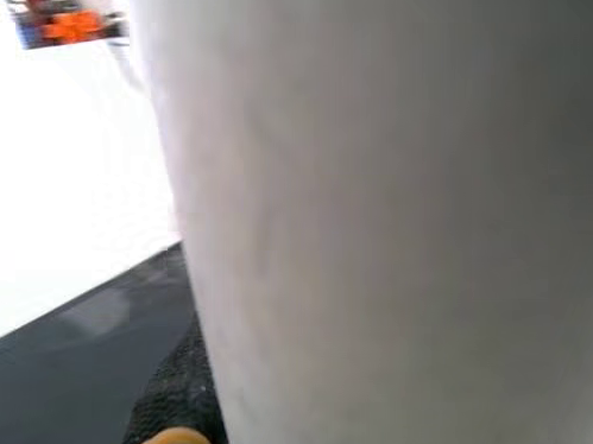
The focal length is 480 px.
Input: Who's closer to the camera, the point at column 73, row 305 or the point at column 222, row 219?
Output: the point at column 222, row 219
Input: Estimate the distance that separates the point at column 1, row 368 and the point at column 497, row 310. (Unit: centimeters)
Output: 34.9 centimetres
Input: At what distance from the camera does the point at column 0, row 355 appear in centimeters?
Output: 32.5 centimetres
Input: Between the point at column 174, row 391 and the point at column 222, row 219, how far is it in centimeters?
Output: 3.2 centimetres
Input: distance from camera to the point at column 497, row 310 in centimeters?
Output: 4.7 centimetres
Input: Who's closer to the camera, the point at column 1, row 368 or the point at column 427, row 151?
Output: the point at column 427, row 151
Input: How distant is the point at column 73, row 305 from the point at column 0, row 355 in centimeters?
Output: 5.6 centimetres
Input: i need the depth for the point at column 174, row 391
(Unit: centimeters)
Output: 7.2 centimetres
